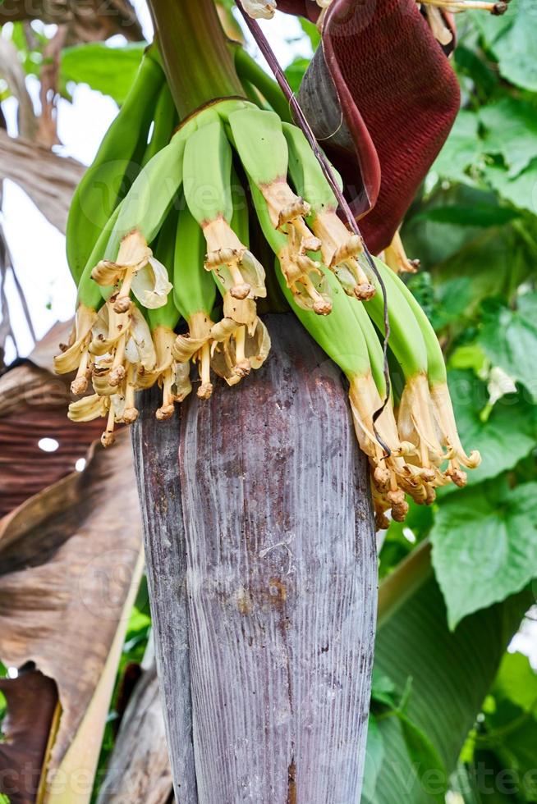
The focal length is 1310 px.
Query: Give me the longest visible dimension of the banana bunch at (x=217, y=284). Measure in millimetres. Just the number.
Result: 236
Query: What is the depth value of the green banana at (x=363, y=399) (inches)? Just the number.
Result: 24.7
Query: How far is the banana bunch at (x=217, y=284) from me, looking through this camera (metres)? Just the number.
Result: 0.635
